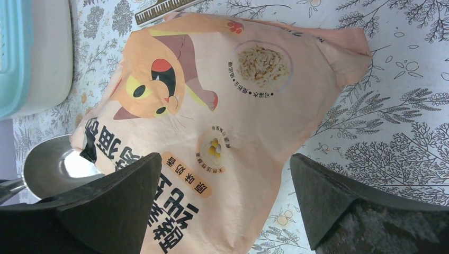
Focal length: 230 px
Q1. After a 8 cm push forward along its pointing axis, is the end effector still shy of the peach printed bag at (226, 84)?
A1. nope

